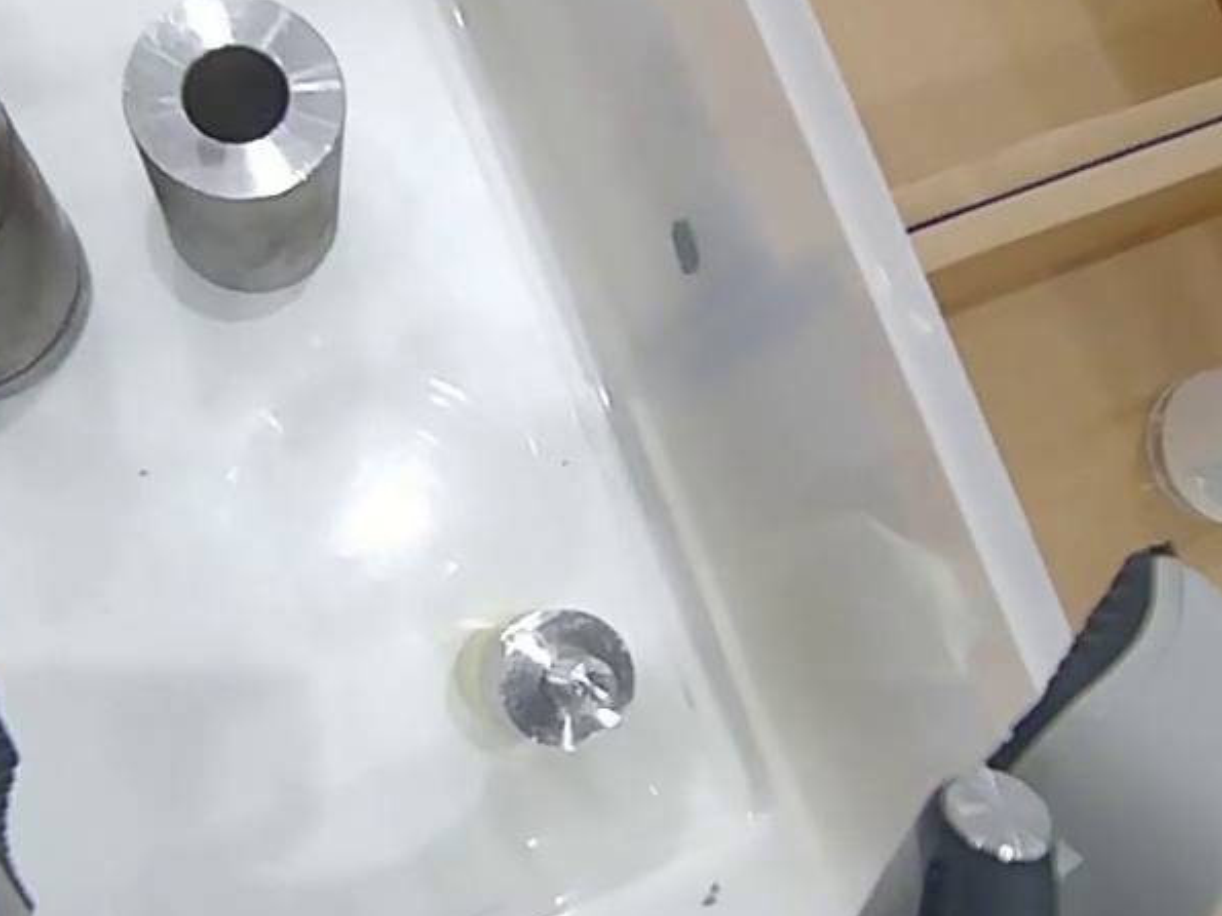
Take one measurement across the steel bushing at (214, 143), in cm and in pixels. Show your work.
True span ≈ 3.5 cm
Opposite edges: (134, 143), (341, 143)
Span in the image = 341 - 134 = 207 px
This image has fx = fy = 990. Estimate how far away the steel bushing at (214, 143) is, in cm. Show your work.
Depth = focal length × true span / span in the image = 990 × 3.5 / 207 = 16.7 cm
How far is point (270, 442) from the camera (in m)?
0.22
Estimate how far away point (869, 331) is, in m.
0.14
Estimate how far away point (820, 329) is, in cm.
15.0
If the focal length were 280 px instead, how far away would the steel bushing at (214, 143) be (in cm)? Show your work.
Depth = focal length × true span / span in the image = 280 × 3.5 / 207 = 4.7 cm
